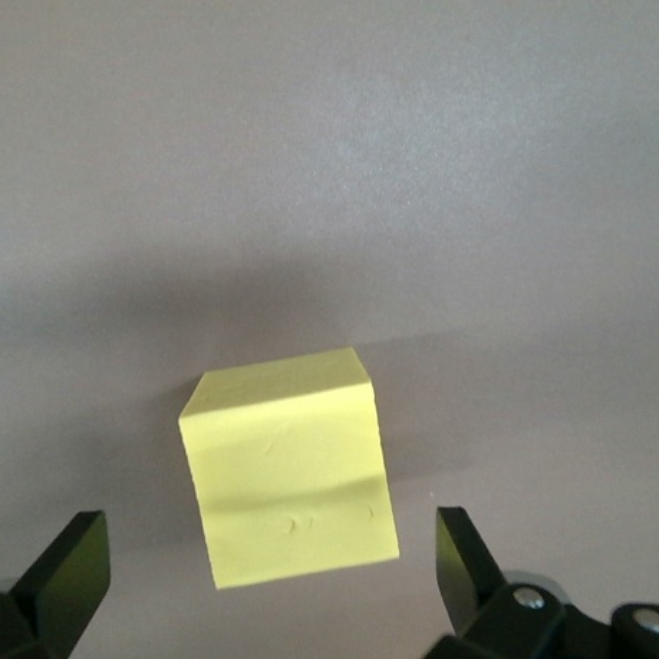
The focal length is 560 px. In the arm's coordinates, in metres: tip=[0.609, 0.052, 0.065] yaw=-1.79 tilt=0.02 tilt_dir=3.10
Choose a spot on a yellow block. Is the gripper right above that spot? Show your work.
Yellow block: pixel (279, 435)
Going straight down, the gripper lands at: (274, 496)
Offset right in the picture ~ 0.002 m
Offset up in the picture ~ 0.021 m
Picture right, in the arm's axes = (cos(yaw), sin(yaw)) = (cos(-1.79), sin(-1.79)) = (-0.217, -0.976)
Picture up, in the arm's axes = (-sin(yaw), cos(yaw)) = (0.976, -0.217)
Move = offset right * picture right + offset up * picture up = 0.002 * (-0.217, -0.976) + 0.021 * (0.976, -0.217) = (0.020, -0.007) m
Target = tip + move = (0.609, 0.052) + (0.020, -0.007) = (0.629, 0.045) m
Distance to move = sqrt(0.020**2 + (-0.007)**2) = 0.021 m
Lined up (within 0.02 m)? 0.021 >= 0.02, so no
